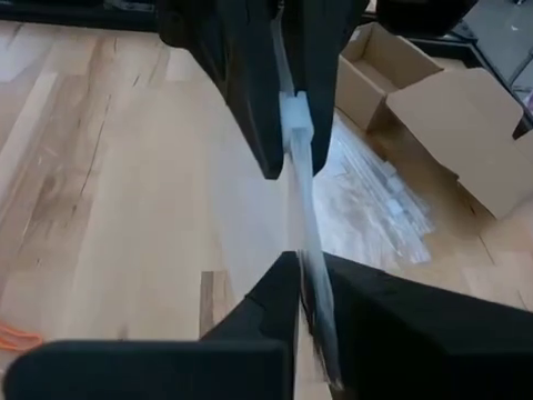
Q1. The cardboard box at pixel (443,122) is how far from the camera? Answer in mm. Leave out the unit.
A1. 343

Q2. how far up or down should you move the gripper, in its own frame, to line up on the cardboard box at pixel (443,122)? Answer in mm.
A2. 6 up

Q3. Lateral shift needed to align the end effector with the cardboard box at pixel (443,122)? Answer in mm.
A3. 159 right

